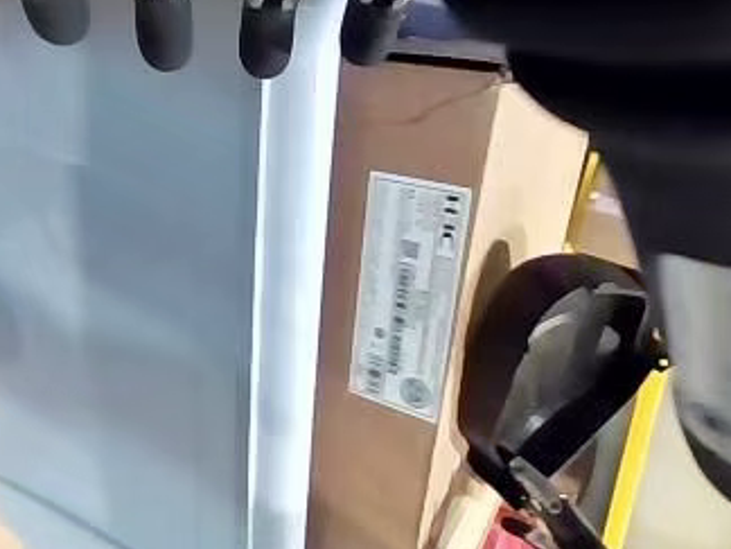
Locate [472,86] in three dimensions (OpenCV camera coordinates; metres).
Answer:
(0.039, -0.070, 0.270)

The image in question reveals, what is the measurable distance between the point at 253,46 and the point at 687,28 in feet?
0.342

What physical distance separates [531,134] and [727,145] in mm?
270

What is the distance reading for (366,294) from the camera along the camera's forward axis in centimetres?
32.0

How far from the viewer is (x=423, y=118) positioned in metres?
0.281

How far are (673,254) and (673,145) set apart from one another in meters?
0.023

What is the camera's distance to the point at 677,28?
6.3 cm

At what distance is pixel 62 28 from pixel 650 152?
115 mm

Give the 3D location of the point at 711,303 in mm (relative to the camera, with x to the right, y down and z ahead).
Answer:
(43, 3, 98)

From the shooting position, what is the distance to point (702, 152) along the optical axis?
0.071 m

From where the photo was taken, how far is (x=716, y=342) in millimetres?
110

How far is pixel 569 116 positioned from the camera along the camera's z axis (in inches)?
3.21

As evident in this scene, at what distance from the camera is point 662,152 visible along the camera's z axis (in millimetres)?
74

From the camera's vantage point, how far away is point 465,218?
289 millimetres

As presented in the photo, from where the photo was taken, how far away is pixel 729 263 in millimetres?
85

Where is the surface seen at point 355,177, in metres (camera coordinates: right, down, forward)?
(-0.005, -0.042, 0.301)
